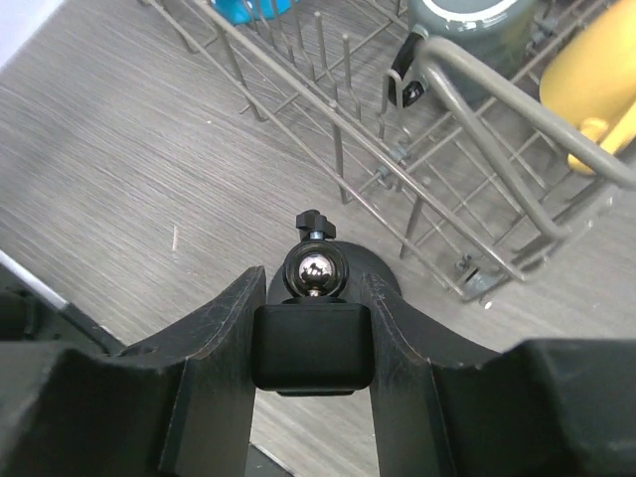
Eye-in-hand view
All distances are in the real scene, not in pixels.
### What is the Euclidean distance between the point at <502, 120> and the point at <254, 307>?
12.4in

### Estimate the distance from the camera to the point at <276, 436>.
11.9in

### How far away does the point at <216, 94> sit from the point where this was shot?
15.9in

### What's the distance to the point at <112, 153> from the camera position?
15.7in

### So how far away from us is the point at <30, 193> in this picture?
15.5in

